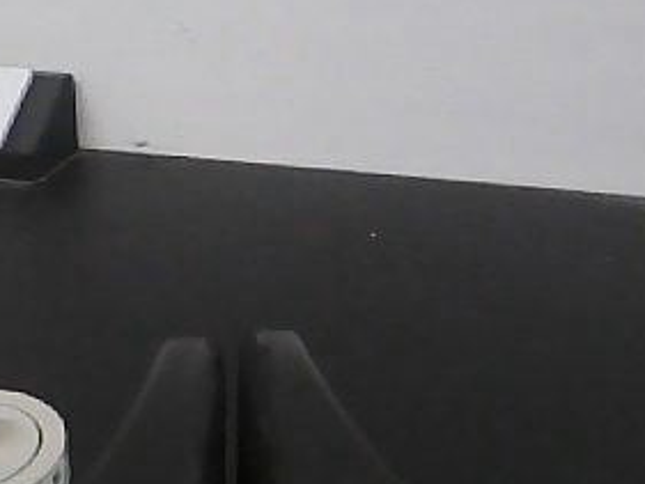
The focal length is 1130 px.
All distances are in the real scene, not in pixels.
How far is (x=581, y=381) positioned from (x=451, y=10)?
34.1 centimetres

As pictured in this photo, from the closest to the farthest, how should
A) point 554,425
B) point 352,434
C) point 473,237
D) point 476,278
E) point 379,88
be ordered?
point 352,434 < point 554,425 < point 476,278 < point 473,237 < point 379,88

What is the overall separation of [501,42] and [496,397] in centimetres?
34.3

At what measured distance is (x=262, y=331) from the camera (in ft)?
2.244

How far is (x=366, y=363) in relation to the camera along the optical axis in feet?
2.172

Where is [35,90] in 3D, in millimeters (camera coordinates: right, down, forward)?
(-242, -128, 940)

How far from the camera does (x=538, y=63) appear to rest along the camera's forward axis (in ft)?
2.884

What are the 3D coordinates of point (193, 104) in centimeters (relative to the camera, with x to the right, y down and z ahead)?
(-10.8, -11.7, 95.0)

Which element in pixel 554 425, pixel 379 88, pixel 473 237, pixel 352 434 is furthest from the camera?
pixel 379 88

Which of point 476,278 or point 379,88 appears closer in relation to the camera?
point 476,278

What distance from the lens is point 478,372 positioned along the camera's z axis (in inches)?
25.91

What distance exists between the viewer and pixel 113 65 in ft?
3.118

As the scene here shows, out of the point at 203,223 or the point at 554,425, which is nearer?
the point at 554,425

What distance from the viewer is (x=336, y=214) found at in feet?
2.811

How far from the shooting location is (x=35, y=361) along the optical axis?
0.653 meters

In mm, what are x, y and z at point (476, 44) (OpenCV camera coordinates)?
(120, -154, 882)

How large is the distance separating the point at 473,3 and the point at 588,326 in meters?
0.285

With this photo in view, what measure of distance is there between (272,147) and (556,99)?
0.763 feet

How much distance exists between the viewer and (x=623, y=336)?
0.701 metres

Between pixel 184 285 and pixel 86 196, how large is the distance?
7.08 inches

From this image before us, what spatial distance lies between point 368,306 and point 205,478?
633mm

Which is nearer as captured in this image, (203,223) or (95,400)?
(95,400)

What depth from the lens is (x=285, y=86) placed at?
0.927m
